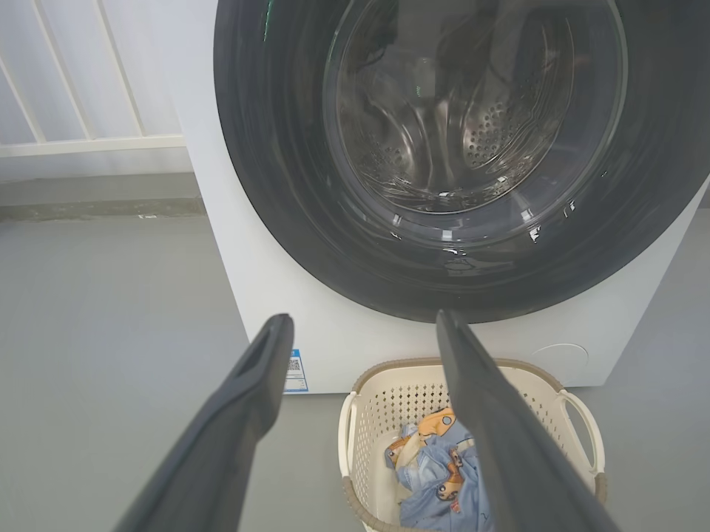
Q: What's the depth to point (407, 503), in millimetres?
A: 425 mm, roughly.
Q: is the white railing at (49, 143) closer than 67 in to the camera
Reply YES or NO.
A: YES
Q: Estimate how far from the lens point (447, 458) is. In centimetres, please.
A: 42.5 cm.
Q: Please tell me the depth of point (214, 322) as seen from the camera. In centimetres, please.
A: Its depth is about 77.5 cm.
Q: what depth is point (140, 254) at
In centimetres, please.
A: It's roughly 99.4 cm from the lens.
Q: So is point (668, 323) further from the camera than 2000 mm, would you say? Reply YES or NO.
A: NO
